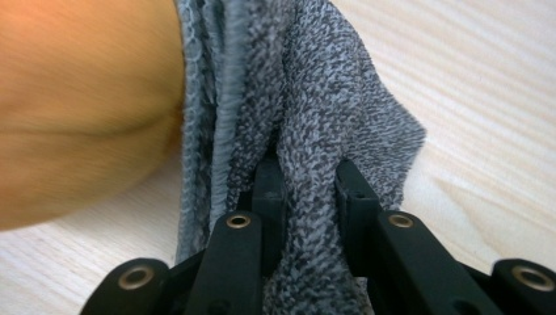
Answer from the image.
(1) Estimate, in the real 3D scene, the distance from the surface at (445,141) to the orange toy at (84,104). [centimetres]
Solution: 16.2 cm.
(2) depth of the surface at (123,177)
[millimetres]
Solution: 99 mm.
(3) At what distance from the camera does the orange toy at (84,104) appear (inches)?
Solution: 3.0 in.
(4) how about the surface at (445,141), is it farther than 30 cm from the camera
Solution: No.
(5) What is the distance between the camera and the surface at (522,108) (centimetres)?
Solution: 16.6 cm.
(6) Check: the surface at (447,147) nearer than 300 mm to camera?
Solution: Yes.
